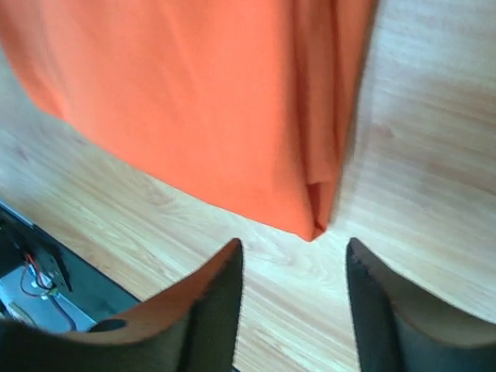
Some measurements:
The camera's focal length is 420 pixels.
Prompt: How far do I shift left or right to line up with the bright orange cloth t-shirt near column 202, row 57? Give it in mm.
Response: 34 mm to the left, approximately.

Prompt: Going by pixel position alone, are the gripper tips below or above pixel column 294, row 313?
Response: The gripper tips appear above pixel column 294, row 313 in the image.

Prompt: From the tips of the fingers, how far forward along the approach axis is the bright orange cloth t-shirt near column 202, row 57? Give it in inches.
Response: 2.2 in from the fingertips.

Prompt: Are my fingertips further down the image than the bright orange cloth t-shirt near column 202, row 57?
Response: Yes.

